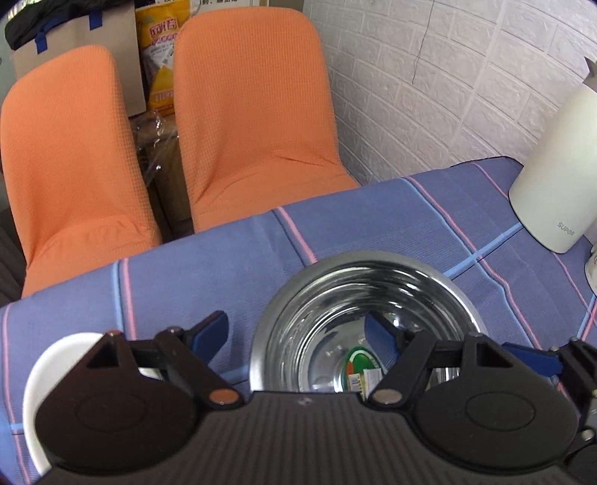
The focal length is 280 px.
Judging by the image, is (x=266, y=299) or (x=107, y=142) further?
(x=107, y=142)

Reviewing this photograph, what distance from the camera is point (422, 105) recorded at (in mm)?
529

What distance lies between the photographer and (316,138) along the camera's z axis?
0.652m

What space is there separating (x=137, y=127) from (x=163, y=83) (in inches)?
6.47

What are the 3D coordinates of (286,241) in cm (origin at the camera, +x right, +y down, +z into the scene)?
(-1.7, -0.5, 22.1)

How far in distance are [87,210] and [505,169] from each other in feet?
2.649

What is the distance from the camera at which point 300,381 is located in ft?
0.489

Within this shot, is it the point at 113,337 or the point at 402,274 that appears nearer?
the point at 113,337

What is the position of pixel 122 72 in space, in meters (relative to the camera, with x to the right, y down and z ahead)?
(-0.510, -0.485, 0.522)

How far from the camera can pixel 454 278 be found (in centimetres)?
21.6

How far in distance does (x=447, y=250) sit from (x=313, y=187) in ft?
1.428

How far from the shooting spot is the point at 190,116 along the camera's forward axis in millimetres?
484

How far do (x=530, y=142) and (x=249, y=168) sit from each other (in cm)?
59.9

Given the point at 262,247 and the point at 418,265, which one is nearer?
the point at 418,265

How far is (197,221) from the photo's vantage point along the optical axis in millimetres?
545

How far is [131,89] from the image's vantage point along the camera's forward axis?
0.574 m

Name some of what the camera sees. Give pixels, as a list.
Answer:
- tall white kettle [552,168]
- steel bowl [336,299]
- white ribbed bowl [45,377]

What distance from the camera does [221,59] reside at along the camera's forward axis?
1.498 ft
